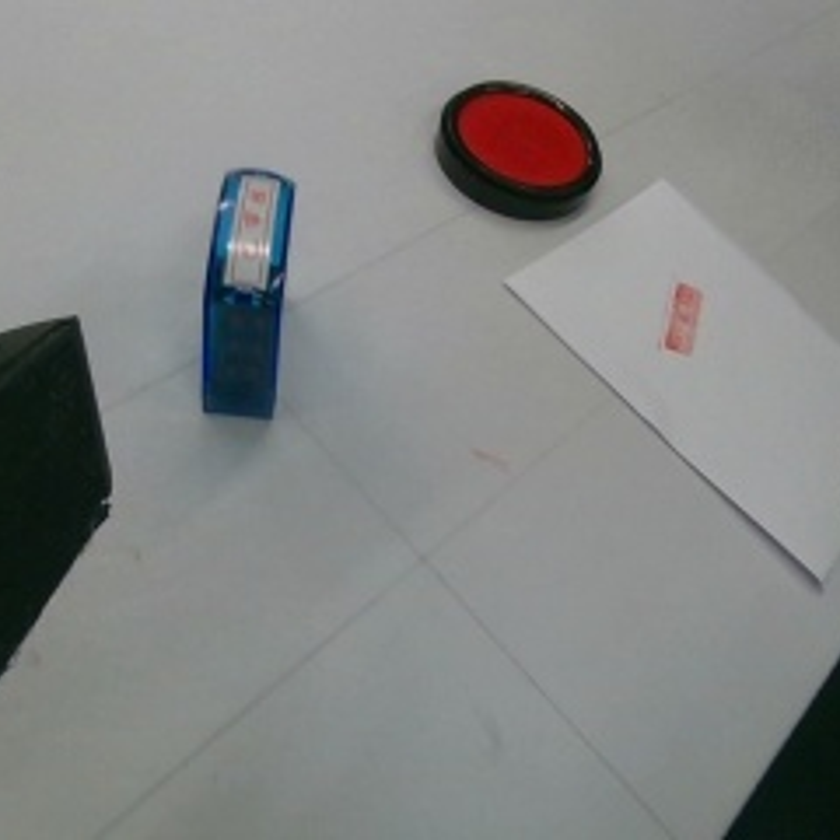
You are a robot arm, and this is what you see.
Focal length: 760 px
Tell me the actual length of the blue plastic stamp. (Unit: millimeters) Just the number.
69

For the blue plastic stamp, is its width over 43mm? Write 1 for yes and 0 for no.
0

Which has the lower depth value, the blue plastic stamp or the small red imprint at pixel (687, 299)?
blue plastic stamp

